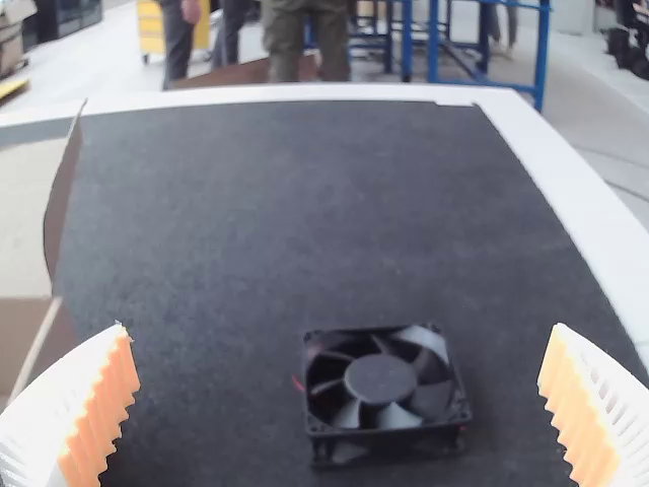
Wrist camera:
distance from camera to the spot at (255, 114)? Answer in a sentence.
The spot at (255, 114) appears at a camera distance of 89.1 cm.
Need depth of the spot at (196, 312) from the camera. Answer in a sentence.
Judging by eye, the spot at (196, 312) is 43.1 cm from the camera.
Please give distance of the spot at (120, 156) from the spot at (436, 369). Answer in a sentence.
The distance from the spot at (120, 156) to the spot at (436, 369) is 59.4 cm.
